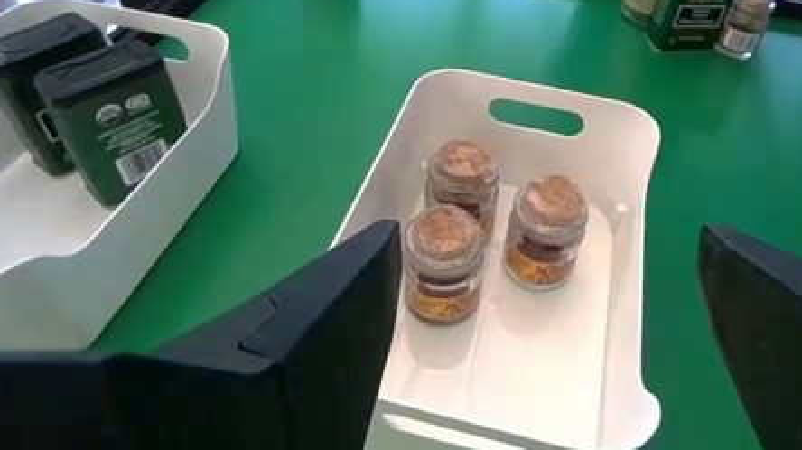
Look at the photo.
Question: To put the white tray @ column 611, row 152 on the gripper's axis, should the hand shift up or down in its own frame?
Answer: Down.

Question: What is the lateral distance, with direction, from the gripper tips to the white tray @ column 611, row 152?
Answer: 6.6 cm right.

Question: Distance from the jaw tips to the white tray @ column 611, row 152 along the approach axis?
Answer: 23.1 cm.

